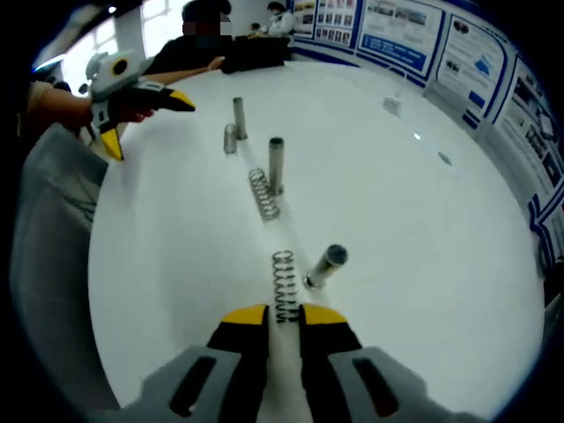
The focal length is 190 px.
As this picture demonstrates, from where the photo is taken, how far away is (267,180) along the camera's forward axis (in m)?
0.185

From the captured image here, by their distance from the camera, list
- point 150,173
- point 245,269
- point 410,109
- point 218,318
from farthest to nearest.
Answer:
point 410,109 > point 150,173 > point 245,269 > point 218,318

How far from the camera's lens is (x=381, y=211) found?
0.564 feet

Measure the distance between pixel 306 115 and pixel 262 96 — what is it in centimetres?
11.5

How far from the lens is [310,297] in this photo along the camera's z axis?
0.414 feet

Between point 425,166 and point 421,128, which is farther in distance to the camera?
point 421,128

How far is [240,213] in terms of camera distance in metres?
0.162

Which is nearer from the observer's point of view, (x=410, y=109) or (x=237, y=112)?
(x=237, y=112)

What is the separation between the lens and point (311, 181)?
0.612 feet

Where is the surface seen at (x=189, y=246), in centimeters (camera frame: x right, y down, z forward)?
(-8.1, 2.4, 14.2)

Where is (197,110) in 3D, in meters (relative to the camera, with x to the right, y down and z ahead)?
(-0.164, -0.203, 0.279)

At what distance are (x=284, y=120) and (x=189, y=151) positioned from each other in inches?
5.75

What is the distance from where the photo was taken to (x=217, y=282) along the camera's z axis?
5.05 inches

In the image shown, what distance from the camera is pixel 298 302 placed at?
0.407ft

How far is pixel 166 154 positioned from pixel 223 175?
10.7 centimetres

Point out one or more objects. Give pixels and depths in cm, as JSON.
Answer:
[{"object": "spring", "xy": [284, 279], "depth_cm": 13.3}]

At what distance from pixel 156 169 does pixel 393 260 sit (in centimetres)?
28.5

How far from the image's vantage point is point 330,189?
0.182 m
